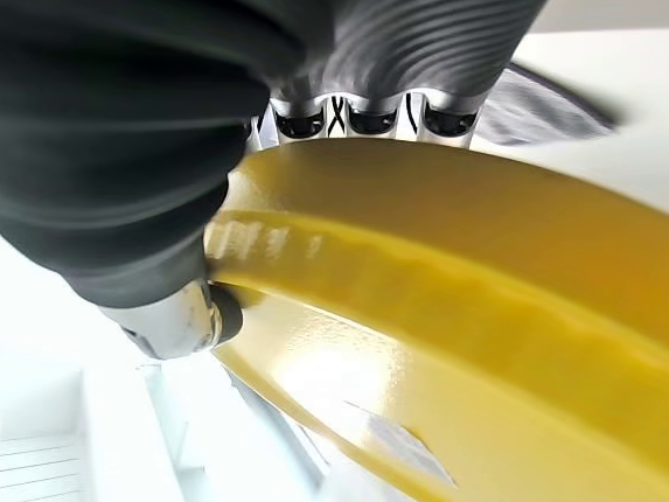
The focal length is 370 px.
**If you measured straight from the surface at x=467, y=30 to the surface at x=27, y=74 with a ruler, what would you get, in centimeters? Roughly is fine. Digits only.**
8

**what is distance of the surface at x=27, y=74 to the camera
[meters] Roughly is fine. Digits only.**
0.04

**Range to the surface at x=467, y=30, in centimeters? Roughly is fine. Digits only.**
8

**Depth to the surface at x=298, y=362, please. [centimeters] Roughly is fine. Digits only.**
20

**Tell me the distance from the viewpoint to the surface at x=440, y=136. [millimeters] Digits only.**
122

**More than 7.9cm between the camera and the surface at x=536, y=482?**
yep

